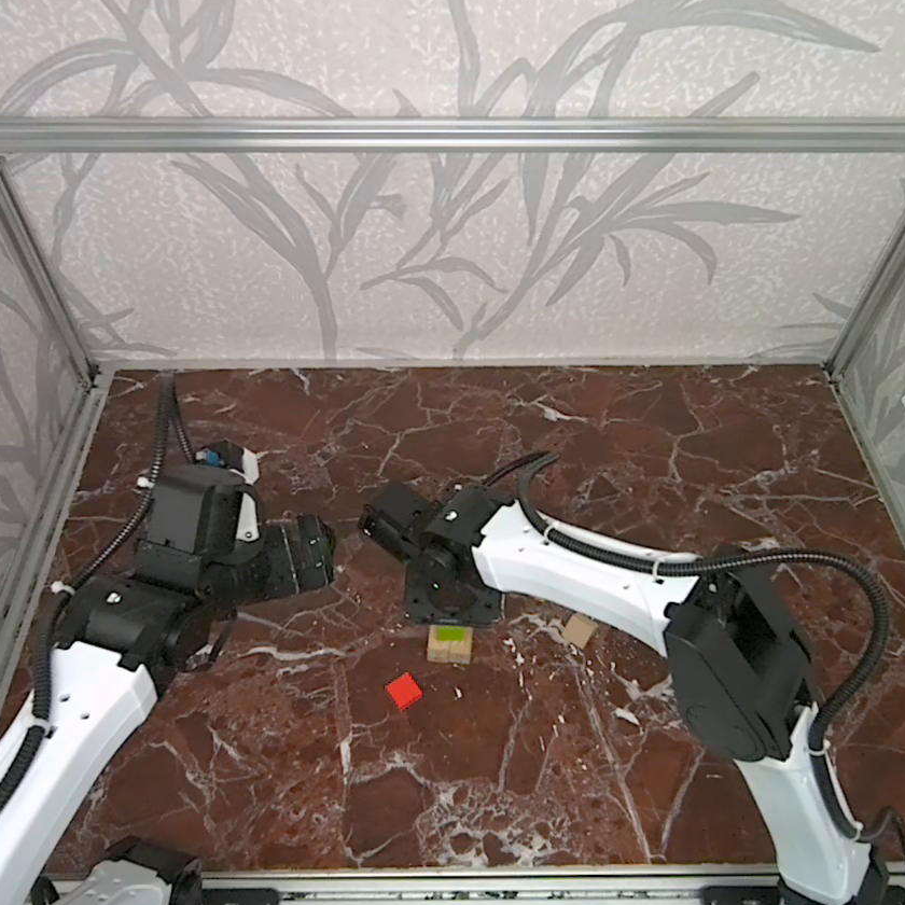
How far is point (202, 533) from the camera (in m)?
0.588
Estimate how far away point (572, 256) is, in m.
1.141
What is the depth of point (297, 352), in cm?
127.1
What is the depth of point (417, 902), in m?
0.780
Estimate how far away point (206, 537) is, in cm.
59.4
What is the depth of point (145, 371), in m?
1.245
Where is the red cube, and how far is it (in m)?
(404, 688), 0.898 m
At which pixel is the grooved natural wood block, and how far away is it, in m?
(444, 643), 0.913 m
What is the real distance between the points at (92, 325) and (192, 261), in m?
0.210
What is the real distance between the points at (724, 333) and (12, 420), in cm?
106.4
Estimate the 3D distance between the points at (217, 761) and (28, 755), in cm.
43.7
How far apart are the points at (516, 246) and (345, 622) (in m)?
0.567
